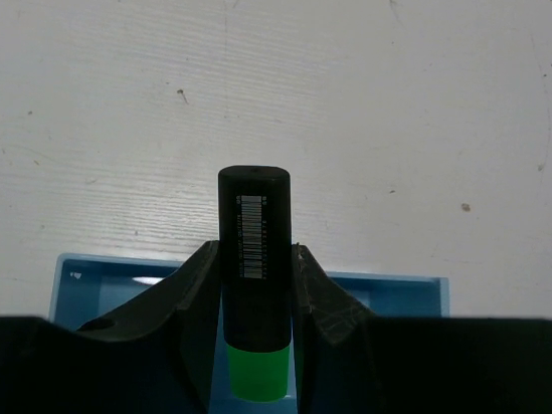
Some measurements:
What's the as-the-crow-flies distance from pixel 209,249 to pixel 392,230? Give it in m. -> Approximately 0.161 meters
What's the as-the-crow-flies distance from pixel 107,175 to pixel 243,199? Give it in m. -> Approximately 0.136 meters
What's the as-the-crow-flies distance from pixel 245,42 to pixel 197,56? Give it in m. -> Approximately 0.034 meters
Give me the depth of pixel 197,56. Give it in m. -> Approximately 0.256 meters
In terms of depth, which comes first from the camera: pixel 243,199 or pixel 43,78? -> Pixel 243,199
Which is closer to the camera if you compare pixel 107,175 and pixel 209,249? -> Pixel 209,249
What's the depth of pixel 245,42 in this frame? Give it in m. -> Approximately 0.265 meters
